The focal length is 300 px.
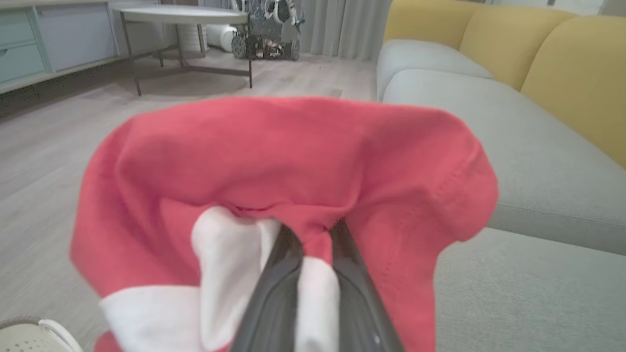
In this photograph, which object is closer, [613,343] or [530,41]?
[613,343]

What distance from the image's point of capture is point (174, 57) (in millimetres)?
2663

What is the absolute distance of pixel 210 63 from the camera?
9.033 ft

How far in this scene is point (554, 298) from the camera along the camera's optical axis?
0.30 meters

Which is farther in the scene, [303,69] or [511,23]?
[303,69]

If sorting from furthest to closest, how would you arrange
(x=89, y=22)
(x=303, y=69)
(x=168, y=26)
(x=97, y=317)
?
(x=303, y=69), (x=168, y=26), (x=89, y=22), (x=97, y=317)

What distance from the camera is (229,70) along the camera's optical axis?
230.3 centimetres

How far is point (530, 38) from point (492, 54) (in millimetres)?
394

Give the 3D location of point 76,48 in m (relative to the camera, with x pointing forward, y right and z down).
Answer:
(1.723, -1.385, -0.750)

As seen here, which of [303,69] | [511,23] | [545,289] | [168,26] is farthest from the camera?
[303,69]

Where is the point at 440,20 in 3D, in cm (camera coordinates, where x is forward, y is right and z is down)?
(245.5, 104.7, -126.8)

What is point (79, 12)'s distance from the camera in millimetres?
1690

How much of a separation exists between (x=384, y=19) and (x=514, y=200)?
11.012ft

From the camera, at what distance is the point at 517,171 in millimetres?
587

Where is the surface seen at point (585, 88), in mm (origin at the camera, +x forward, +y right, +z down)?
(957, 904, -292)

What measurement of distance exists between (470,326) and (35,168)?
58.11 inches

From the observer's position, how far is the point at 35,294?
2.144ft

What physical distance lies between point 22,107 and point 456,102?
85.41 inches

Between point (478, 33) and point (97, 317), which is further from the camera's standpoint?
point (478, 33)

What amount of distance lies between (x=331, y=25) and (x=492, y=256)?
3.61 m

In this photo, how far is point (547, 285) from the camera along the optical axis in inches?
12.30

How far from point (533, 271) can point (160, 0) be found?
2.90 m

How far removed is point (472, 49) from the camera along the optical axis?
6.933ft
